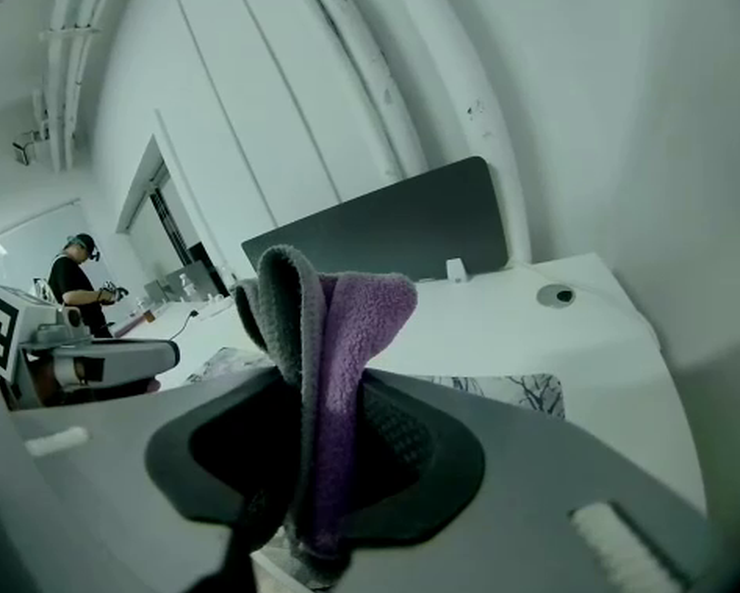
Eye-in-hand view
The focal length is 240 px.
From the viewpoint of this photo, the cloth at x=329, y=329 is 9.4 cm away.
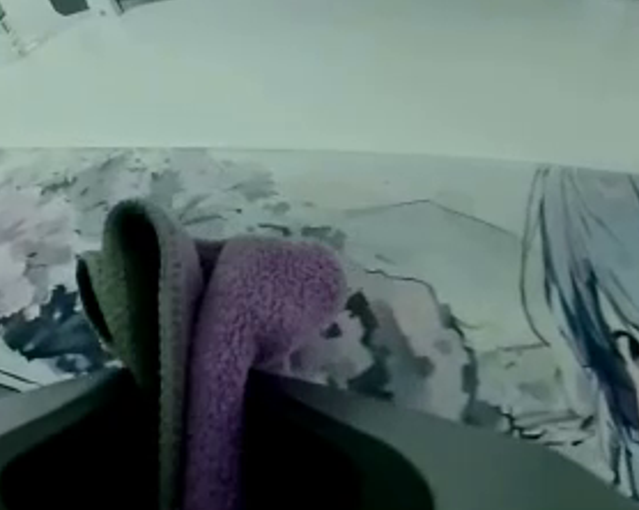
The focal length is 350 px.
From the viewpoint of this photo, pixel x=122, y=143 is 19.3 cm away.
